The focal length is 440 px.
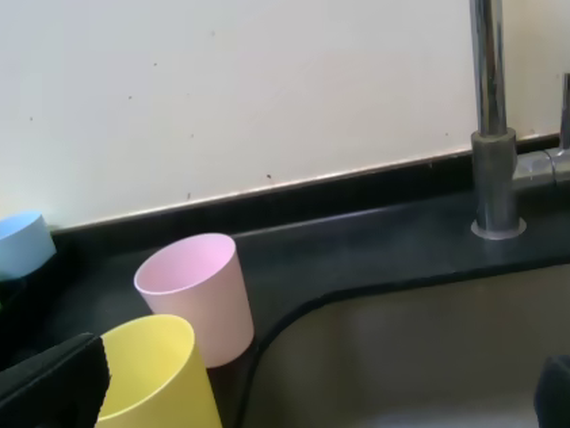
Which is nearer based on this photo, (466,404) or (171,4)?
(466,404)

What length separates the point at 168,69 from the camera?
1.541 ft

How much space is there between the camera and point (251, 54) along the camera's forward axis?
45.2cm

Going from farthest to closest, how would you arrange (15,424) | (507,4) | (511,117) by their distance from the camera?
(511,117) → (507,4) → (15,424)

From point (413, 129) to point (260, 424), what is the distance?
1.049 ft

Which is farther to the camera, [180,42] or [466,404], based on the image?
[180,42]

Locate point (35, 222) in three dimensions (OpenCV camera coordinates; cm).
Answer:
(-27.2, 1.0, 50.9)

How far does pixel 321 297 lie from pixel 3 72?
1.357 ft

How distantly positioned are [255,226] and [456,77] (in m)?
0.271

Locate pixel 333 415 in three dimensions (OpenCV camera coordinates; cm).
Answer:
(4.3, 17.4, 38.0)

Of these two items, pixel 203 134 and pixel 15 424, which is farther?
pixel 203 134

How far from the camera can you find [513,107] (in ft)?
1.481

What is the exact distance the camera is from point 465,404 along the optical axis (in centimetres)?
37.8

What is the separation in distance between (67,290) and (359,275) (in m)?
0.334

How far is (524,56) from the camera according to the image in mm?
430

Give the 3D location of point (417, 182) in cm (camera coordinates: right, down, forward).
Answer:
(14.4, -3.5, 47.0)

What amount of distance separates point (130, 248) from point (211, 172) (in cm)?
14.1

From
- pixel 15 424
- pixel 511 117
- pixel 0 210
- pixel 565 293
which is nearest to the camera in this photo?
pixel 15 424

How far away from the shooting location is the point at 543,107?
44.8 cm

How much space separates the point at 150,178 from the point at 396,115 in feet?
0.934

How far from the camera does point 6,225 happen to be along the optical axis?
52.6cm

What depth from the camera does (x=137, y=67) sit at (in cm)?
47.3

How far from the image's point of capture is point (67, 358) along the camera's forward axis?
88mm
